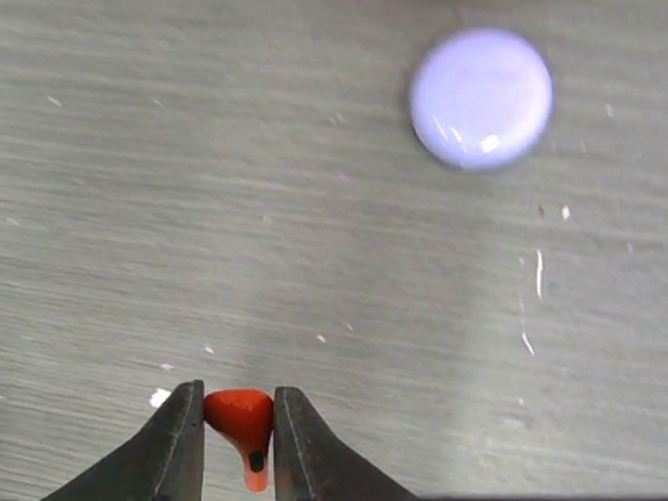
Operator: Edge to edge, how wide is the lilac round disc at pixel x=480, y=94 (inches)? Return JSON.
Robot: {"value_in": 1.9}
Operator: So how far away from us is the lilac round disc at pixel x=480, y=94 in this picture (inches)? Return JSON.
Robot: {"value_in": 8.8}
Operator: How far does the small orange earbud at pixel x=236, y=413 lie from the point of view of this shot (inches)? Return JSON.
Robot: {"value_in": 5.4}
